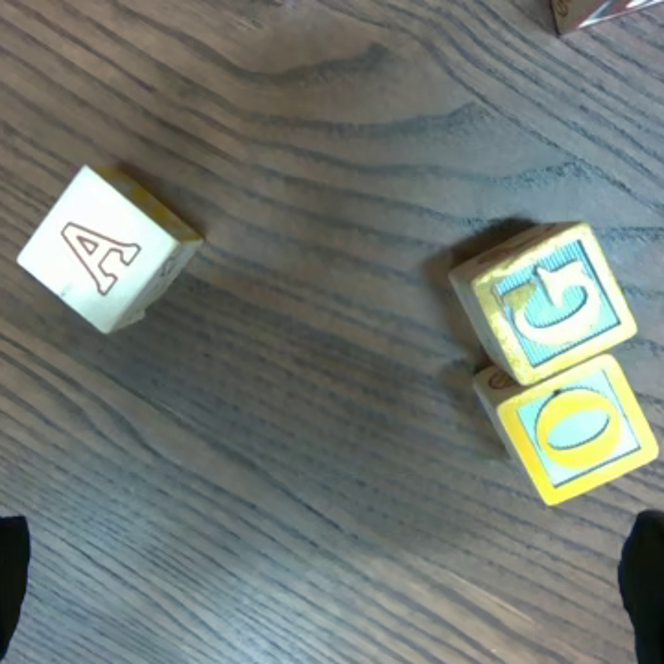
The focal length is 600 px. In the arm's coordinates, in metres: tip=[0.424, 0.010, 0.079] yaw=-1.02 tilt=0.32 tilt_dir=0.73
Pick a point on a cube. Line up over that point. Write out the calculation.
Cube: at (106, 249)
Spot straight below the gripper: (315, 408)
Offset right in the image ~ -0.050 m
Offset up in the image ~ 0.046 m
Image right, in the arm's axes = (cos(yaw), sin(yaw)) = (cos(-1.02), sin(-1.02)) = (0.523, -0.852)
Image up, in the arm's axes = (-sin(yaw), cos(yaw)) = (0.852, 0.523)
Move = offset right * image right + offset up * image up = -0.050 * (0.523, -0.852) + 0.046 * (0.852, 0.523) = (0.013, 0.067) m
Goal = tip + move = (0.424, 0.010) + (0.013, 0.067) = (0.437, 0.077) m
Length of the move = sqrt(0.013**2 + 0.067**2) = 0.068 m
Already lined up (within 0.02 m)? 0.068 >= 0.02, so no
